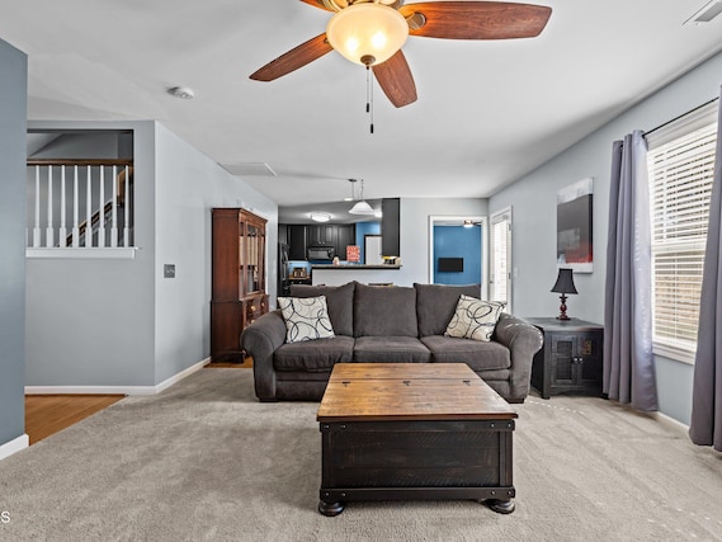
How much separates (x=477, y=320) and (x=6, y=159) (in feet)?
11.8

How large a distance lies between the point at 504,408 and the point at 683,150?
7.80 ft

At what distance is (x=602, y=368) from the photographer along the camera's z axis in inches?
142

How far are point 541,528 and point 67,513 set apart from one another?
81.6 inches

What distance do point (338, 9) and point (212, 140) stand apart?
308cm

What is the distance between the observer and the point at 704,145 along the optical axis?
8.92ft

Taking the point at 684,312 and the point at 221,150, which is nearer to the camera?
the point at 684,312

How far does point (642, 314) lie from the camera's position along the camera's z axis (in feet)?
10.3

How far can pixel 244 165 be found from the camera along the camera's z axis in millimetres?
5500

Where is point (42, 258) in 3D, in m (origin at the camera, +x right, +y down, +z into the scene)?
(-2.84, -0.11, 3.90)

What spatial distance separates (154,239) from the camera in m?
3.94

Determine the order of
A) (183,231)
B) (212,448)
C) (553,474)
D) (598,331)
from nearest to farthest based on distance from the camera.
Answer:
(553,474)
(212,448)
(598,331)
(183,231)

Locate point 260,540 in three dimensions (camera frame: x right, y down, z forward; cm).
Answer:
(-40, 108, 172)

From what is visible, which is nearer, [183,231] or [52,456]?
[52,456]

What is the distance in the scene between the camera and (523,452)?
8.22 ft

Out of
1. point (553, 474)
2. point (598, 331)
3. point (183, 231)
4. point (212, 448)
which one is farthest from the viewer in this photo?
point (183, 231)

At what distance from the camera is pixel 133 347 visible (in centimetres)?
393

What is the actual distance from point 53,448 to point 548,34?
12.6 feet

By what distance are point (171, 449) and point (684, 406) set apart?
3.35 metres

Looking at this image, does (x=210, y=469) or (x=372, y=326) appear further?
(x=372, y=326)

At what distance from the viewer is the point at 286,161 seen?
17.5 ft

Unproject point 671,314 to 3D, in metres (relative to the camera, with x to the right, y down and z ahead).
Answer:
(2.24, 0.31, 3.00)

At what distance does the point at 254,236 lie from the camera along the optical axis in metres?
5.83
